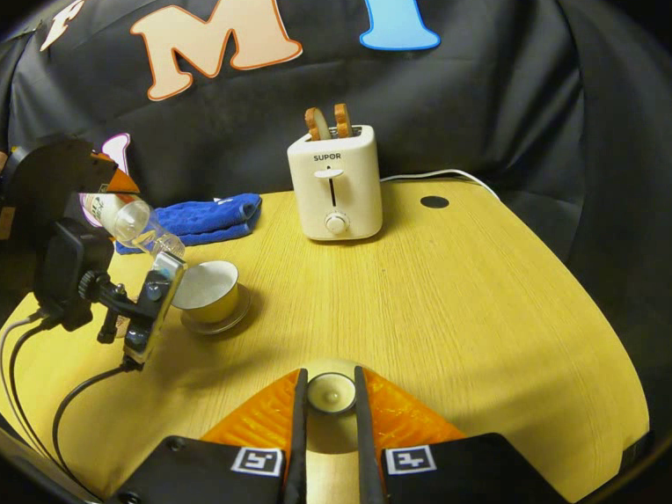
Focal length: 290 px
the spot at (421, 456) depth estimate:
6.1 centimeters.
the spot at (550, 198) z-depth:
52.1 centimeters.
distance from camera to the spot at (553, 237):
55.0 centimeters.
